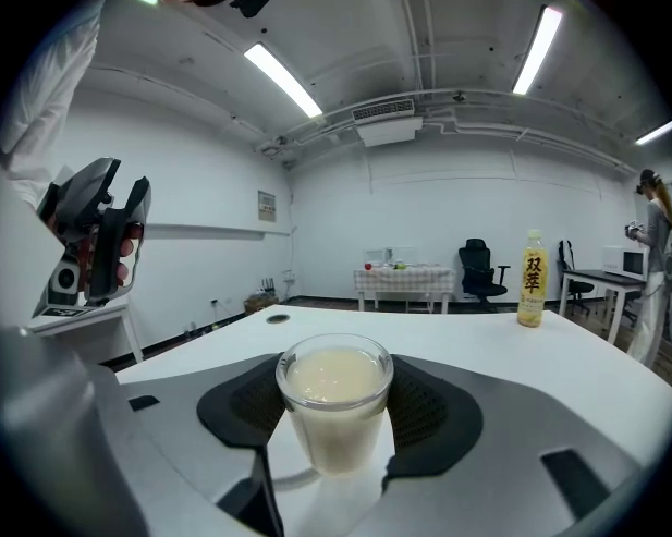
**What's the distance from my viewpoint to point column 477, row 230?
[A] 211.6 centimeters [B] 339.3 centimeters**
A

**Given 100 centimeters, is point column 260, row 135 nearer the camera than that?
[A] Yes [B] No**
B

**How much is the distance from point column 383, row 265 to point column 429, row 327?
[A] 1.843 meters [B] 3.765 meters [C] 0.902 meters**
A

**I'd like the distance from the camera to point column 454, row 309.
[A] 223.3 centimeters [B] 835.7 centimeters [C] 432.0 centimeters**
A

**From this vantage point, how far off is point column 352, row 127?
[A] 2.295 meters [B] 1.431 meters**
A

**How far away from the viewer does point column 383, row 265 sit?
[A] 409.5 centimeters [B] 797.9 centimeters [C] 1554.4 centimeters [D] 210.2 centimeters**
D

